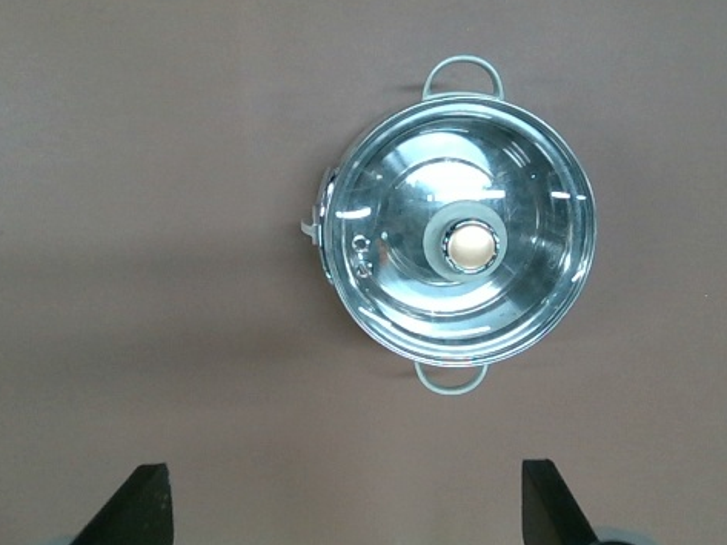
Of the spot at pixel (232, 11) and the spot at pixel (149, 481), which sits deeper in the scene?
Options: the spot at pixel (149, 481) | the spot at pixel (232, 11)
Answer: the spot at pixel (232, 11)
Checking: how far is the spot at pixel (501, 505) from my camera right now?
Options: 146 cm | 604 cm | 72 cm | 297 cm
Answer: 72 cm
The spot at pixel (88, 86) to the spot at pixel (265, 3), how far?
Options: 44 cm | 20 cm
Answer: 20 cm
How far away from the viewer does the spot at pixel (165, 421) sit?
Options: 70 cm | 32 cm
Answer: 70 cm
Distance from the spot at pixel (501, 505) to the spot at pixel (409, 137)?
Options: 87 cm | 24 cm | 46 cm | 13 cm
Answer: 46 cm
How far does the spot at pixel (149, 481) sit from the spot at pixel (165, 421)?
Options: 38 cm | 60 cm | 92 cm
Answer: 60 cm
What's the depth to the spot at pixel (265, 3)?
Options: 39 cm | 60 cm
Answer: 60 cm
